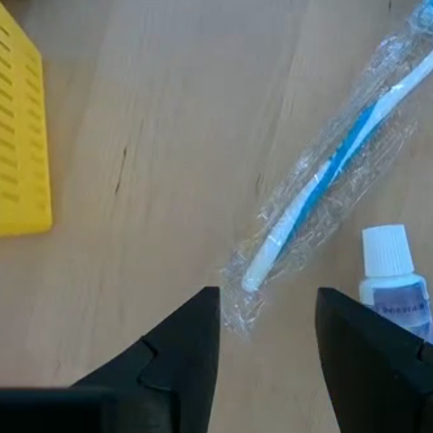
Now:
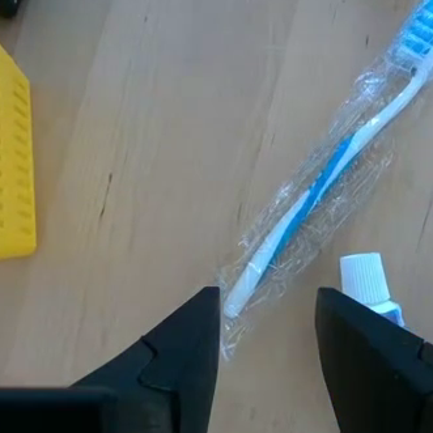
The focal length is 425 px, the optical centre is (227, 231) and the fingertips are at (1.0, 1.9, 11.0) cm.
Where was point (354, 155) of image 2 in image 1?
[376, 123]
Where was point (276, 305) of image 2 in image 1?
[296, 278]
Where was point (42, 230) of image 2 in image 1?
[57, 207]
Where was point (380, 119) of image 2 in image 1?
[404, 86]
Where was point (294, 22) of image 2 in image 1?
out of view
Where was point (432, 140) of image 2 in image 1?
out of view
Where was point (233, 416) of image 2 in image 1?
[252, 391]
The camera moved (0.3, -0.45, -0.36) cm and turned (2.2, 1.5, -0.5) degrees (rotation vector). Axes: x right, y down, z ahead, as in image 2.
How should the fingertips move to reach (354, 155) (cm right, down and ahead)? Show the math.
Match in image 1: (376, 123)
Lens distortion: small
Corrected for the turn = (376, 123) rotated by (-2.2, -1.5, 0.5) degrees = (363, 142)
Disparity in y = 142 - 155 = -13 px
Pixels from centre = 142 - 231 = -89 px
Depth = (focal length * move down - pixels from centre * move ahead) / disparity = (425 * (-0.45) - (-89) * (-0.36)) / (-13) = (-191.25 - 32.04) / (-13) = -223.29 / (-13) = 17.2 cm
Right of the camera = (x - centre x) * depth / focal length = (354 - 227) * 17.2 / 425 = 5.1 cm
Down from the camera = (y - centre y) * depth / focal length = (155 - 231) * 17.2 / 425 = -3.1 cm
Offset = (right, down, depth) - fingertips = (5.1, -3.1, 17.2) - (1.0, 1.9, 11.0) = (4.1, -5.0, 6.2) cm
Is that point where the fingertips would close? no
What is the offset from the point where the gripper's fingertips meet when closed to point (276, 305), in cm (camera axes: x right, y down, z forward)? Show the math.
Match in image 1: (296, 278)
Lens distortion: small
Corrected for the turn = (296, 278) rotated by (-2.2, -1.5, 0.5) degrees = (284, 295)
Disparity in y = 295 - 305 = -10 px
Pixels from centre = 295 - 231 = 64 px
Depth = (focal length * move down - pixels from centre * move ahead) / disparity = (425 * (-0.45) - 64 * (-0.36)) / (-10) = (-191.25 - (-23.04)) / (-10) = -168.21 / (-10) = 16.8 cm
Right of the camera = (x - centre x) * depth / focal length = (276 - 227) * 16.8 / 425 = 1.9 cm
Down from the camera = (y - centre y) * depth / focal length = (305 - 231) * 16.8 / 425 = 2.9 cm
Offset = (right, down, depth) - fingertips = (1.9, 2.9, 16.8) - (1.0, 1.9, 11.0) = (0.9, 1.0, 5.8) cm
Is that point where the fingertips would close? no
